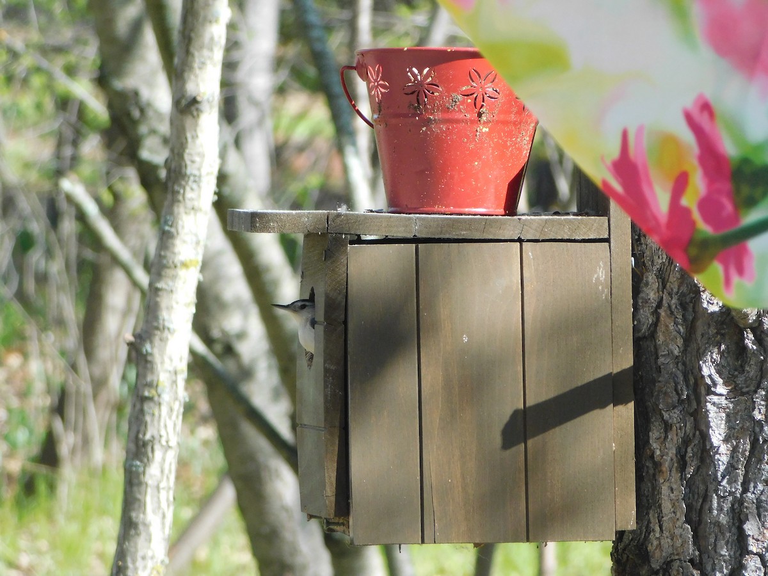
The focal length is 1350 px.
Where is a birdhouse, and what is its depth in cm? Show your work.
Location: (465, 374)
Edges: (232, 211), (634, 494)
Size in pixels = √((634 - 232)² + (494 - 211)²) = 492 px
Physical size ≈ 42.4 cm
Distance = focal length · physical size / size in pixels = 1350 · 42.4 / 492 = 116.3 cm
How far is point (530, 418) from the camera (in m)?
1.17
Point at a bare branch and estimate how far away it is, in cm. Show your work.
Location: (195, 339)
Edges: (61, 178), (296, 471)
Size in pixels = √((296 - 61)² + (471 - 178)²) = 376 px
Physical size ≈ 46.5 cm
Distance = focal length · physical size / size in pixels = 1350 · 46.5 / 376 = 167.0 cm
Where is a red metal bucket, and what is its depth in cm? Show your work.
Location: (445, 130)
Edges: (373, 49), (514, 214)
Size in pixels = √((514 - 373)² + (214 - 49)²) = 217 px
Physical size ≈ 19.0 cm
Distance = focal length · physical size / size in pixels = 1350 · 19.0 / 217 = 118.2 cm
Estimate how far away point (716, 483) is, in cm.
119.3
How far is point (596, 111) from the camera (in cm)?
89.7
